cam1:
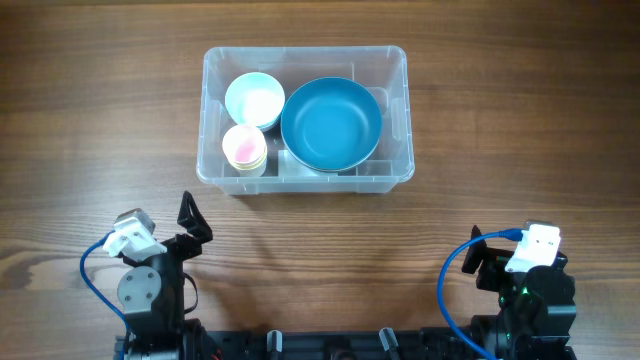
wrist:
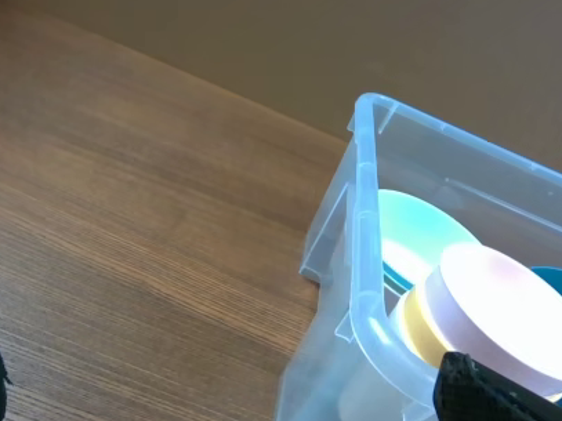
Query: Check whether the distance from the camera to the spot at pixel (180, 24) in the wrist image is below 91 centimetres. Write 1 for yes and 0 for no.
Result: 1
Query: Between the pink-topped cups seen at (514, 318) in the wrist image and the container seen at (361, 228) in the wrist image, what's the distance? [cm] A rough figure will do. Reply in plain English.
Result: The straight-line distance between the pink-topped cups seen at (514, 318) in the wrist image and the container seen at (361, 228) in the wrist image is 7 centimetres.
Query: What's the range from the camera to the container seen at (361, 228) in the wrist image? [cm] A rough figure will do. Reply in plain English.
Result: Relative to the camera, the container seen at (361, 228) in the wrist image sits at a depth of 21 centimetres.
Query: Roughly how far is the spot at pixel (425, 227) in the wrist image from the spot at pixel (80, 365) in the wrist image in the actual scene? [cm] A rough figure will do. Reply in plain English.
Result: The estimated distance from the spot at pixel (80, 365) in the wrist image to the spot at pixel (425, 227) in the wrist image is 29 centimetres.
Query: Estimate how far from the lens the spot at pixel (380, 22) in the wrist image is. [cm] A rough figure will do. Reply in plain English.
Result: The distance between the lens and the spot at pixel (380, 22) in the wrist image is 54 centimetres.
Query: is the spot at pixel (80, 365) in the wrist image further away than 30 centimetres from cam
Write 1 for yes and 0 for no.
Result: 0
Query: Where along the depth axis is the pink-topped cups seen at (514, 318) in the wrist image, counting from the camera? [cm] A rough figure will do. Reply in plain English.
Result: The photo places the pink-topped cups seen at (514, 318) in the wrist image at a depth of 21 centimetres.
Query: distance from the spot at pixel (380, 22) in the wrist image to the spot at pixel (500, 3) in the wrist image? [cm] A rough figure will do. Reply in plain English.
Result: The distance separating the spot at pixel (380, 22) in the wrist image and the spot at pixel (500, 3) in the wrist image is roughly 12 centimetres.
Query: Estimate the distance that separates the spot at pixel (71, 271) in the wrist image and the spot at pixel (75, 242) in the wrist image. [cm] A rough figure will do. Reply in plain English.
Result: The 3D distance between the spot at pixel (71, 271) in the wrist image and the spot at pixel (75, 242) in the wrist image comes to 3 centimetres.
